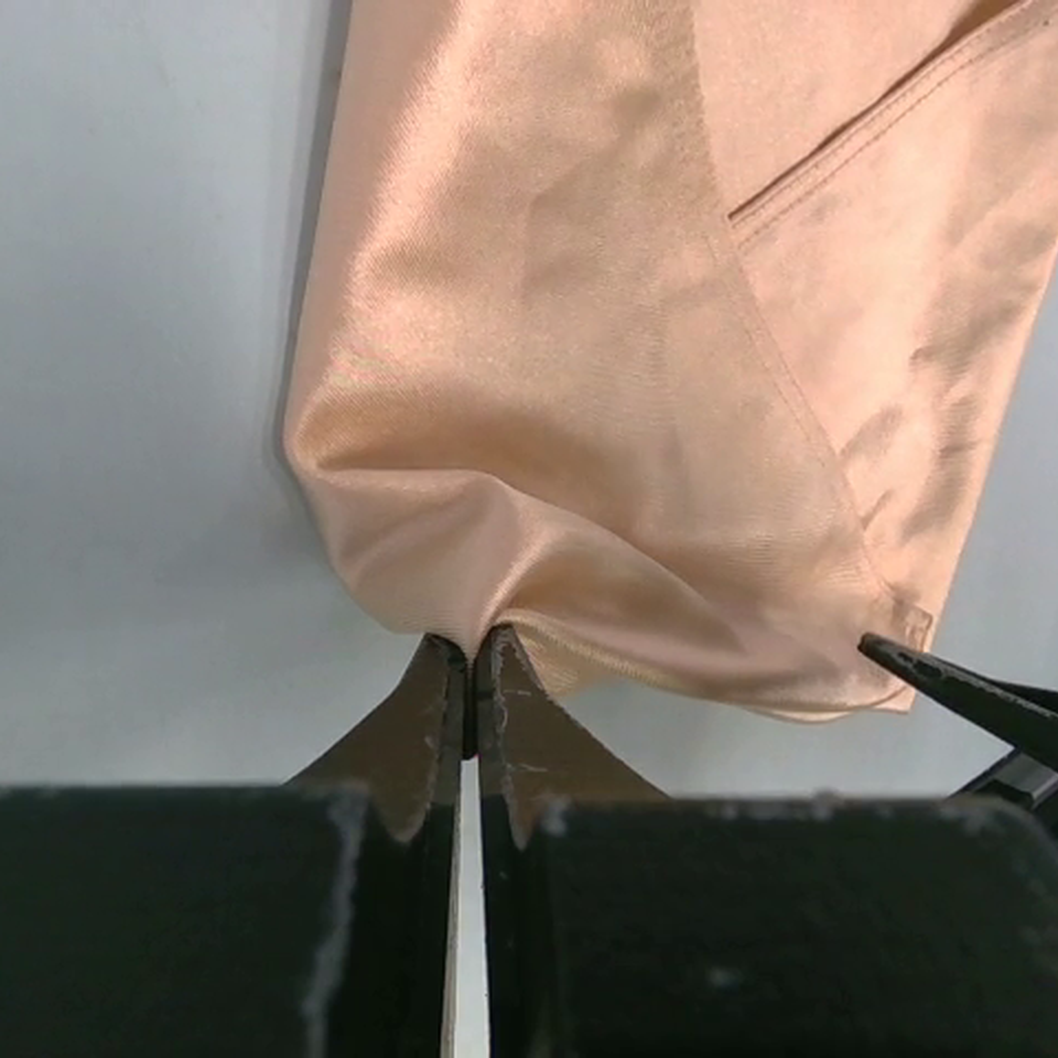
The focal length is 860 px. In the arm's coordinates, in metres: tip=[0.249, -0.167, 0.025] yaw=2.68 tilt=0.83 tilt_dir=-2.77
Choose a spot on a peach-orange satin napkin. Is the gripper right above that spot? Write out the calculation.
Peach-orange satin napkin: pixel (677, 281)
Going straight down, the gripper lands at: (405, 601)
Gap right in the picture ≈ 0.067 m
Gap up in the picture ≈ 0.059 m
Picture right, in the arm's axes = (cos(yaw), sin(yaw)) = (cos(2.68), sin(2.68)) = (-0.895, 0.445)
Picture up, in the arm's axes = (-sin(yaw), cos(yaw)) = (-0.445, -0.895)
Move = gap right × picture right + gap up × picture up = 0.067 × (-0.895, 0.445) + 0.059 × (-0.445, -0.895) = (-0.086, -0.023) m
Target = tip + move = (0.249, -0.167) + (-0.086, -0.023) = (0.163, -0.190) m
Length of the move = √((-0.086)² + (-0.023)²) = 0.089 m
Lined up (within 0.02 m)? 0.089 ≥ 0.02, so no
